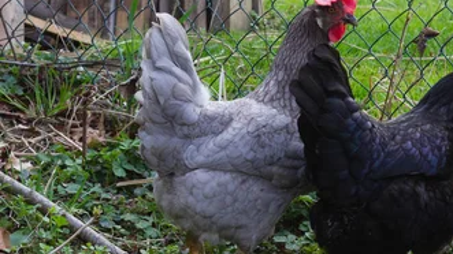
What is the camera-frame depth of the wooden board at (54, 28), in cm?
541.0
